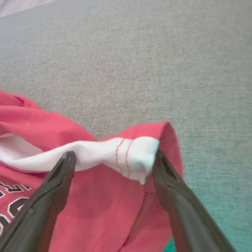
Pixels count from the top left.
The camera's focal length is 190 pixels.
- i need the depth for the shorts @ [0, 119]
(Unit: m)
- Somewhere near 0.139 metres.
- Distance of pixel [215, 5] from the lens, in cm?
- About 20.5 centimetres.
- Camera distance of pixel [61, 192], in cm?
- About 8.3 centimetres.
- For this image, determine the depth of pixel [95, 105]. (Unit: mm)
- That's 162 millimetres.
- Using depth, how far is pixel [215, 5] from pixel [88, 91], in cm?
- About 16.0 centimetres apart.
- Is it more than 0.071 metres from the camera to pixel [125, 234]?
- Yes
